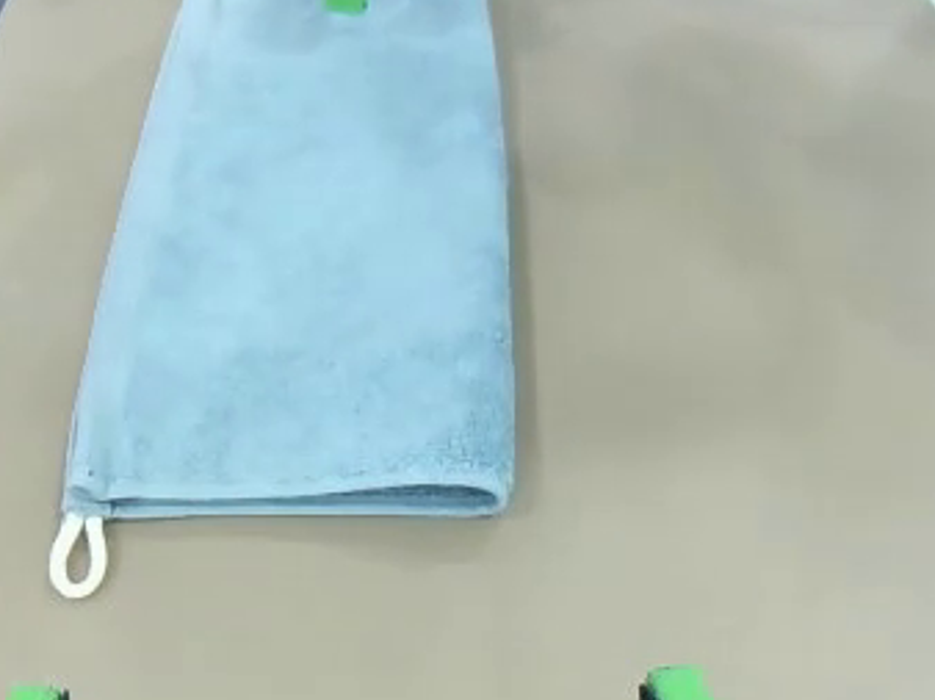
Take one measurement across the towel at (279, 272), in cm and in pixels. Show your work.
Real size ≈ 17.6 cm
Opposite edges: (104, 279), (508, 265)
Size in pixels = √((508 − 104)² + (279 − 265)²) = 404 px
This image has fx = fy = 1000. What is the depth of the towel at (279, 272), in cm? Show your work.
Depth = focal length × real size ÷ size in pixels = 1000 × 17.6 ÷ 404 = 43.6 cm
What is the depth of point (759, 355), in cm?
40.5
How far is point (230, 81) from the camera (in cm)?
49.9
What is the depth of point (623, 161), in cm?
46.5
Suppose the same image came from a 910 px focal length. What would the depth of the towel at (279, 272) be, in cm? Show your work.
Depth = focal length × real size ÷ size in pixels = 910 × 17.6 ÷ 404 = 39.6 cm
